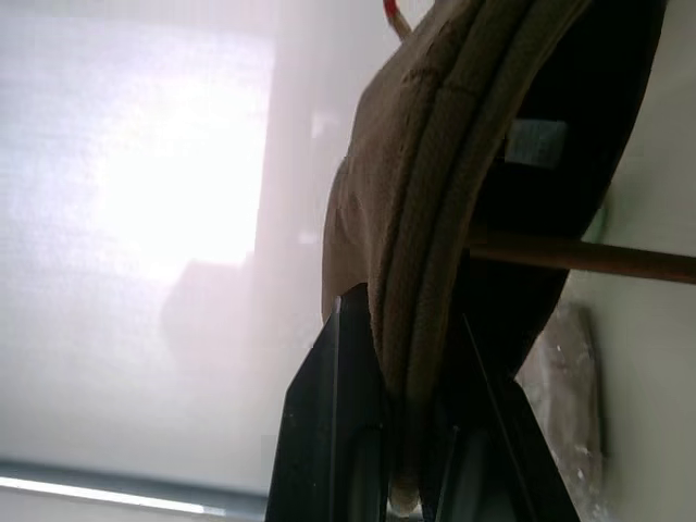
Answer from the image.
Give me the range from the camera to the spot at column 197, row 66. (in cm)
approximately 68.5 centimeters
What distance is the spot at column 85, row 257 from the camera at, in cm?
approximately 73.5 centimeters
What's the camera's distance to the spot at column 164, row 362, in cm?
approximately 77.7 centimeters
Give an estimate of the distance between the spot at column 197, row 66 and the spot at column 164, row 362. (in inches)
approximately 20.4 inches
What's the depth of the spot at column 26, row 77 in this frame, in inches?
approximately 26.6 inches
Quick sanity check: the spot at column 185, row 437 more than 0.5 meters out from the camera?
yes
